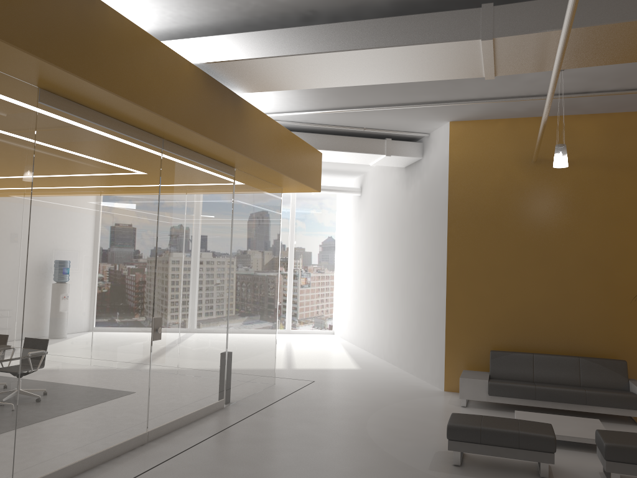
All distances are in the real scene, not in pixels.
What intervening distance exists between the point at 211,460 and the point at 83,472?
1.15 meters

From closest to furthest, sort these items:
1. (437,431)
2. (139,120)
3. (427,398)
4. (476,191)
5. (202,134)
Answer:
(139,120) → (202,134) → (437,431) → (427,398) → (476,191)

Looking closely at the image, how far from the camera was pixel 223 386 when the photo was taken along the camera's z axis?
7.48 m

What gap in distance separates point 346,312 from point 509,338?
280 inches

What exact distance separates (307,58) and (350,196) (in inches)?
402

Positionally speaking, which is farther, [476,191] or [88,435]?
[476,191]

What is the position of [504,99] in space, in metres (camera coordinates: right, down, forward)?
(2.70, -2.02, 8.01)

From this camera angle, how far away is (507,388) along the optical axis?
7.75 metres

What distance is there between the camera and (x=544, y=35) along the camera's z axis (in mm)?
4857

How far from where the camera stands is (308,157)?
29.8 feet

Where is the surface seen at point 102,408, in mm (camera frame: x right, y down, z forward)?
(-2046, 1604, 5221)

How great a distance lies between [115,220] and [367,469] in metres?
3.42

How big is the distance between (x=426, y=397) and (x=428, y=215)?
3257 mm

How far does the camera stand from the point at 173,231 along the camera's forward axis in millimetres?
6301

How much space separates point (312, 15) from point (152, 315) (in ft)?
11.7

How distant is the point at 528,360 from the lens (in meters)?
8.33

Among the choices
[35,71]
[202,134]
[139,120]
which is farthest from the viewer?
[202,134]

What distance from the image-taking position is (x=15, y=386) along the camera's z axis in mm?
4278

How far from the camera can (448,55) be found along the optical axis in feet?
17.5

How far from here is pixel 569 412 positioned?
25.9 ft

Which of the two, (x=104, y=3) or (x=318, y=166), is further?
(x=318, y=166)

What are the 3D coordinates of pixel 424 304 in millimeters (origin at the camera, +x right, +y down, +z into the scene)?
(1931, 1184, 10045)
